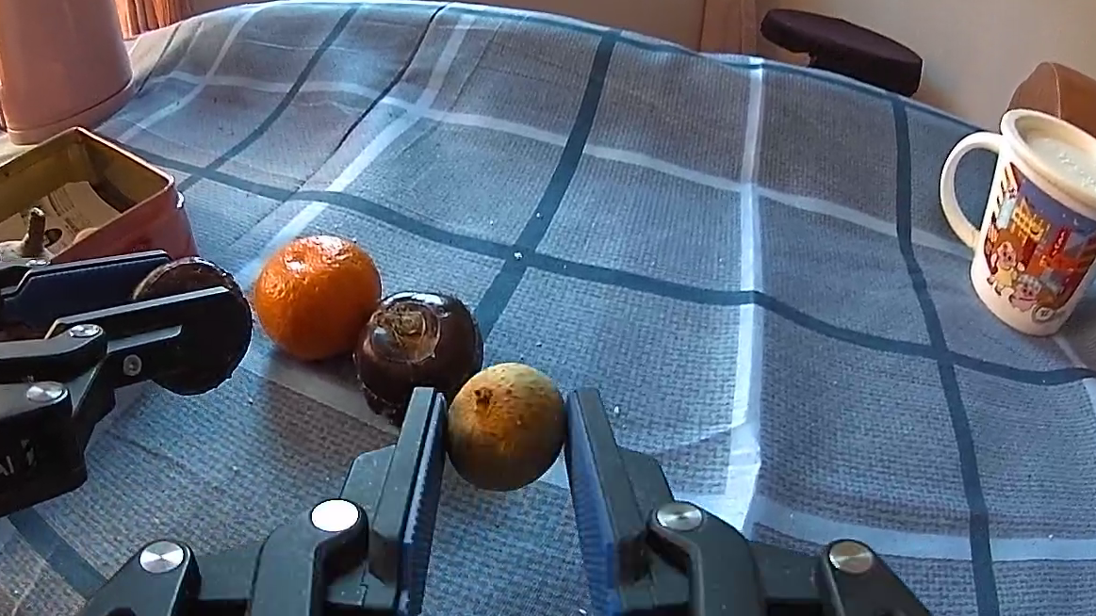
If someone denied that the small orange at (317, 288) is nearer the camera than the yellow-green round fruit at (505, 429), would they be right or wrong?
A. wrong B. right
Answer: B
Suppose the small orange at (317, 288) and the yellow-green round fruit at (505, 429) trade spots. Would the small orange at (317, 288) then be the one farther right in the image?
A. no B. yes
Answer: B
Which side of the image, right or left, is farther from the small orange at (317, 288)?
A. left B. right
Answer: B
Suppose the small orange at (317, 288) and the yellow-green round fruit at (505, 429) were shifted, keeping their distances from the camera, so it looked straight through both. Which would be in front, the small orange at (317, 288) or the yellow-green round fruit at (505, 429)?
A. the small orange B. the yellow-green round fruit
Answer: B
